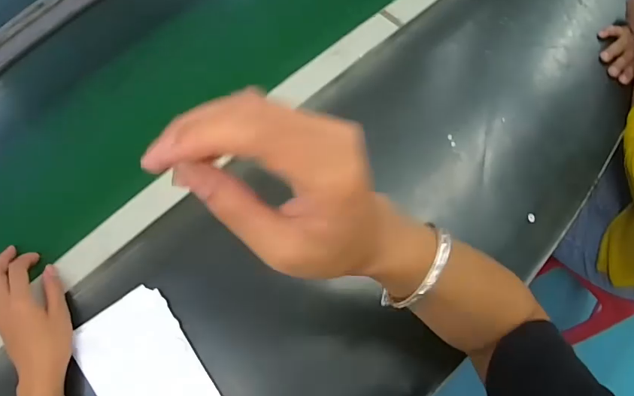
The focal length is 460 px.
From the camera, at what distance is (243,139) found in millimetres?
159

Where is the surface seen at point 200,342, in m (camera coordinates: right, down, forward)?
(-0.101, 0.130, 0.390)

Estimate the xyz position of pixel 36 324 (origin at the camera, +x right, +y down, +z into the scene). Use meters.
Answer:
(-0.238, 0.112, 0.335)

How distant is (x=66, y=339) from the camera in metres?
0.354

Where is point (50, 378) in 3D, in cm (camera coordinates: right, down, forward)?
(-22.0, 15.7, 32.5)

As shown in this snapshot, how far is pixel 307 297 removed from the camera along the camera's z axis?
0.404 m

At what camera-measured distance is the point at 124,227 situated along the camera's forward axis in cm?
42.0

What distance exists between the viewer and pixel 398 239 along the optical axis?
0.247m

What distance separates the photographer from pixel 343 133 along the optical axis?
0.182 m

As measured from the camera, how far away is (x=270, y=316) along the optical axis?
397 mm

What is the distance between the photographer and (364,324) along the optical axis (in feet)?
1.330

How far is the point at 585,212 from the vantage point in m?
0.650
